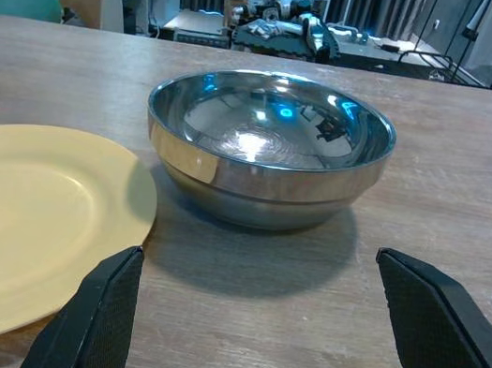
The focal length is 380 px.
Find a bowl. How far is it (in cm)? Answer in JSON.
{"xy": [273, 145], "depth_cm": 30.1}
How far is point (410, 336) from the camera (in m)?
0.090
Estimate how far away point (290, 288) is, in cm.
22.1
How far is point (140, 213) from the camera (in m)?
0.237
